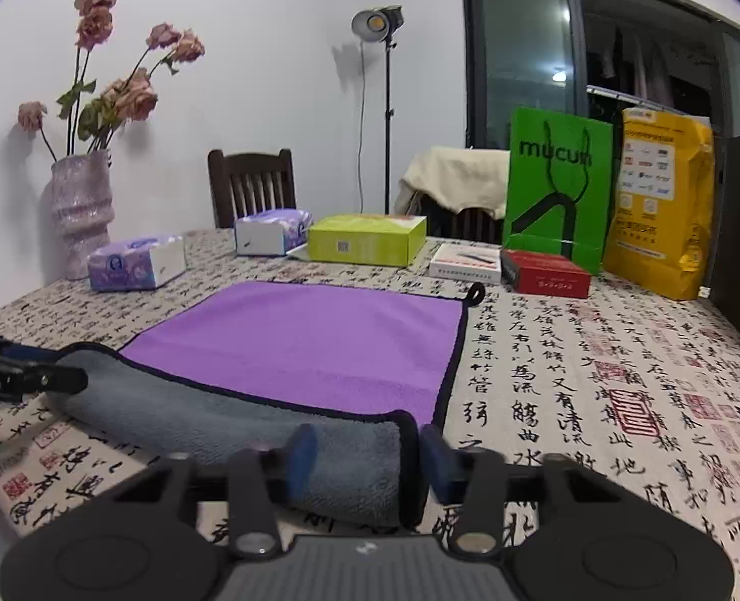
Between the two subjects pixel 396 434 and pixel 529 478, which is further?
pixel 396 434

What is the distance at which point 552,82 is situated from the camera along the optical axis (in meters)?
1.69

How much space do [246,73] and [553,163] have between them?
3.467ft

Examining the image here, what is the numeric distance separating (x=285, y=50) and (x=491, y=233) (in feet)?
3.67

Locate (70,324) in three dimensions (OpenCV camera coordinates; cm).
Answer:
(-37.2, 1.8, 35.7)

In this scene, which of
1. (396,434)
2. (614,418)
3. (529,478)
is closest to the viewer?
(529,478)

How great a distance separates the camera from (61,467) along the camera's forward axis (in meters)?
0.15

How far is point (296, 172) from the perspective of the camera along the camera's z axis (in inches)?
58.05

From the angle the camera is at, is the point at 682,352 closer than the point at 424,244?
Yes

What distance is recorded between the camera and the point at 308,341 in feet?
1.01

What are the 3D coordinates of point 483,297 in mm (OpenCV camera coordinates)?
(126, -5, 403)

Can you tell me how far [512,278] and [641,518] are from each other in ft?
1.50

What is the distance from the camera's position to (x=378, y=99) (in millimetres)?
1753

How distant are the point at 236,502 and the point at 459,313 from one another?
0.33m

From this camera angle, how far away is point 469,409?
22.9 centimetres

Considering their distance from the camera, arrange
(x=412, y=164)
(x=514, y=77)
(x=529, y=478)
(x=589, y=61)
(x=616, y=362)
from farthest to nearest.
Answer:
(x=589, y=61)
(x=514, y=77)
(x=412, y=164)
(x=616, y=362)
(x=529, y=478)

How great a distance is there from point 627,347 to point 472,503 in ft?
1.13

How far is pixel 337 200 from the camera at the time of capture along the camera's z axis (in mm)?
1809

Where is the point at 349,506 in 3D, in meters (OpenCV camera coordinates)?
(-0.009, 0.085, 0.139)

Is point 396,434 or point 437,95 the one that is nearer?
point 396,434

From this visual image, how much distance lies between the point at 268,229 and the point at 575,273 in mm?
470

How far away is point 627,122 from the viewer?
0.47 metres

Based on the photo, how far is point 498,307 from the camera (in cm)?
40.2
